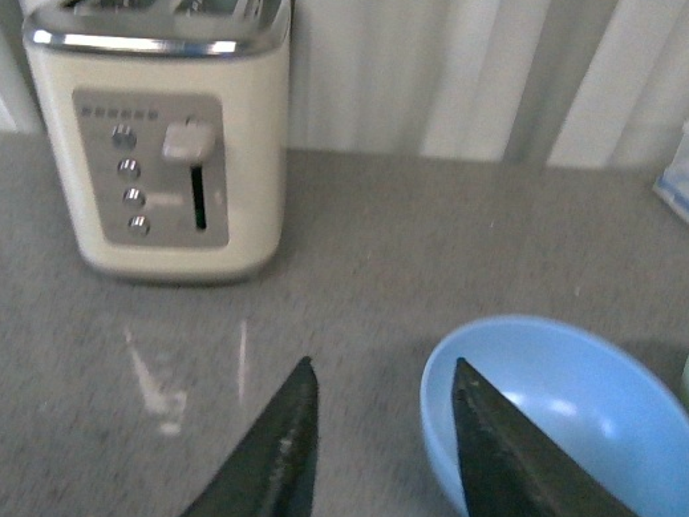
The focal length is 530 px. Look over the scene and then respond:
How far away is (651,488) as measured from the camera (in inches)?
9.88

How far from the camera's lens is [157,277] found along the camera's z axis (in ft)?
1.25

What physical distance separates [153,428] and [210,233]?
5.12 inches

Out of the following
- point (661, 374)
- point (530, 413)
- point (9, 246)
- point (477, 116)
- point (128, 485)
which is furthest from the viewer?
point (477, 116)

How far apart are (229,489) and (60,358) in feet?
1.04

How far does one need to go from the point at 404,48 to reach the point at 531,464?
54.4 cm

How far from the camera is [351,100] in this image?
0.57 metres

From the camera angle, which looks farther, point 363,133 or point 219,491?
point 363,133

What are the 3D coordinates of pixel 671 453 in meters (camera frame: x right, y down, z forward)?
(0.157, 0.094, 0.255)

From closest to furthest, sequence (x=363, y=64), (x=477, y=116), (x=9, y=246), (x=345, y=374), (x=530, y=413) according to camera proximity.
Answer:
1. (x=530, y=413)
2. (x=345, y=374)
3. (x=9, y=246)
4. (x=363, y=64)
5. (x=477, y=116)

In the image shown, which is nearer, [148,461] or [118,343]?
[148,461]

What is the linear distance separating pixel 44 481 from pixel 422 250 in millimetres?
325

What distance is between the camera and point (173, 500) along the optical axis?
0.26m

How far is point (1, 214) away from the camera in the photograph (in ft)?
1.52

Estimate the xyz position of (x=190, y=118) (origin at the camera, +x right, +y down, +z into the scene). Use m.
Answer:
(-0.090, -0.082, 0.309)

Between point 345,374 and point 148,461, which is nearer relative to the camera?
point 148,461

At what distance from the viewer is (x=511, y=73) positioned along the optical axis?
557 millimetres

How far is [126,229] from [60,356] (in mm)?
92

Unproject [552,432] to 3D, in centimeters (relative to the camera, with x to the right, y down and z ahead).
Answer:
(11.7, 9.8, 29.9)

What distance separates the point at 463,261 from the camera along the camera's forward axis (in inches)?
18.14

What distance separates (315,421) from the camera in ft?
0.27

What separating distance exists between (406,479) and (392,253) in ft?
0.71

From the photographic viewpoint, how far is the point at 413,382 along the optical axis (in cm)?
34.0
